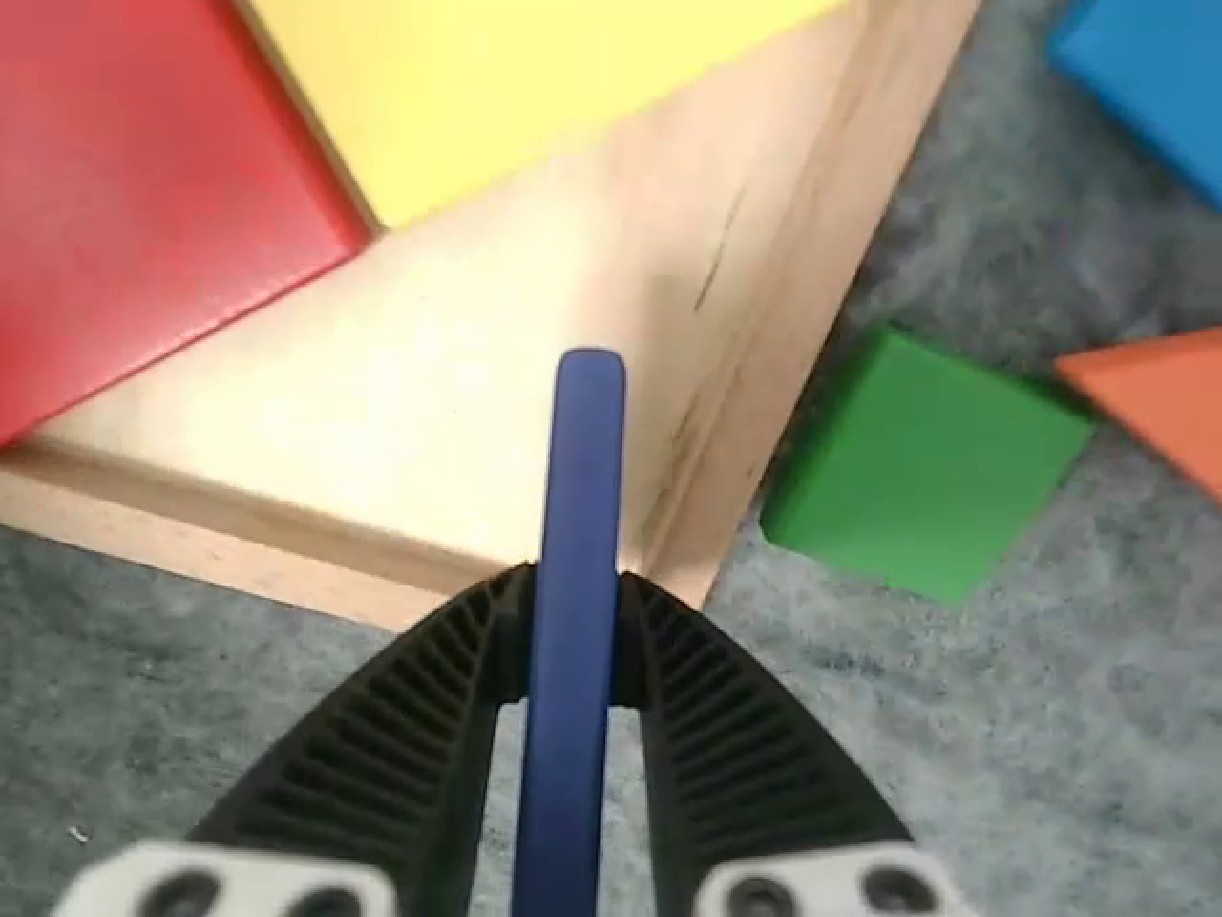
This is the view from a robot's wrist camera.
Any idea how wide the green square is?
~36 mm
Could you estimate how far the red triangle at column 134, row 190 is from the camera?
~114 mm
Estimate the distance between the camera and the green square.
~126 mm
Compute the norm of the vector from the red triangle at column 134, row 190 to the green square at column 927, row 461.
~115 mm
